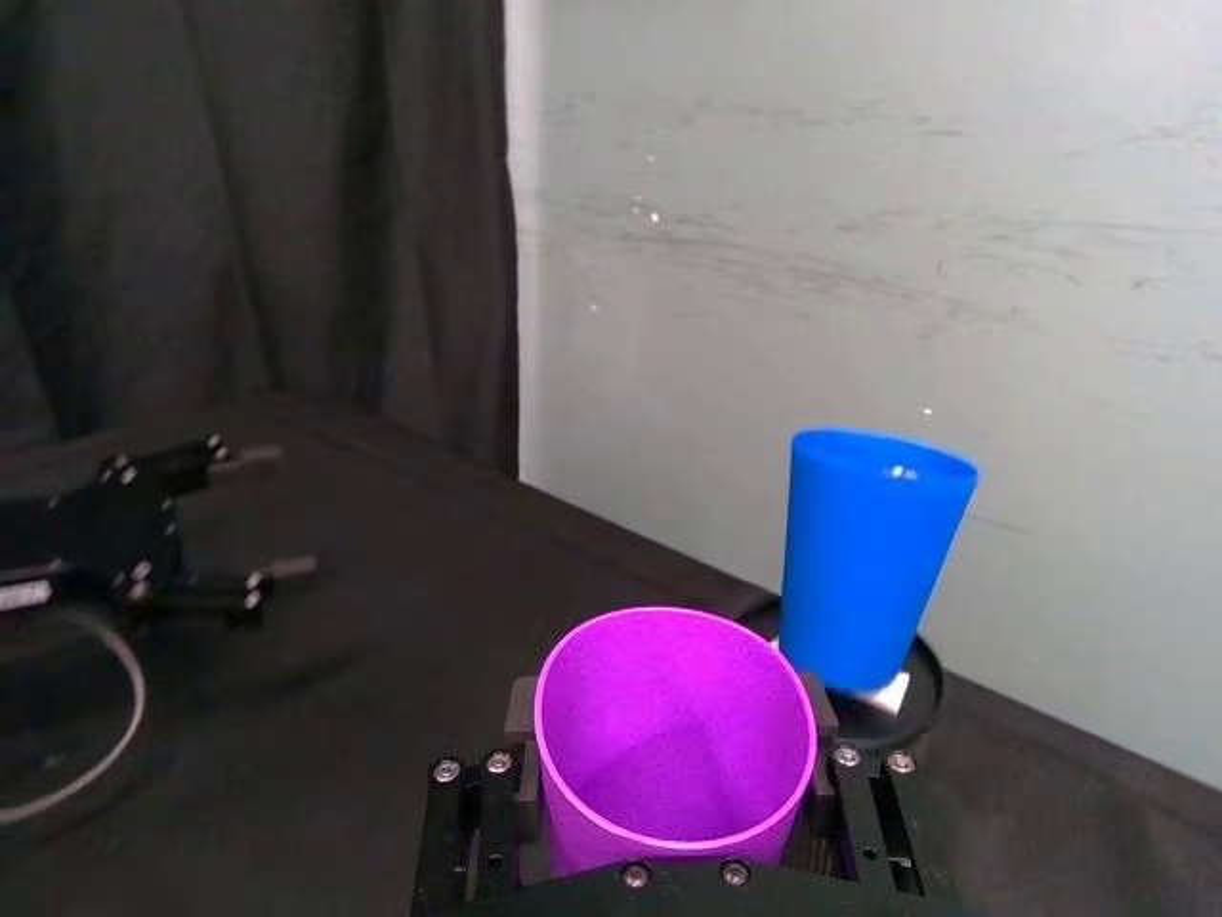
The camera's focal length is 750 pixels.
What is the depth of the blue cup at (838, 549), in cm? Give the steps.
Real span ≈ 5.2 cm
Opposite edges: (787, 529), (934, 588)
Span in the image = √((934 - 787)² + (588 - 529)²) = 158 px
Depth = focal length × real span / span in the image = 750 × 5.2 / 158 = 24.7 cm
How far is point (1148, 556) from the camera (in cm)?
60.3
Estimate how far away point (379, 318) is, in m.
0.87
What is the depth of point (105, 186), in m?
0.65
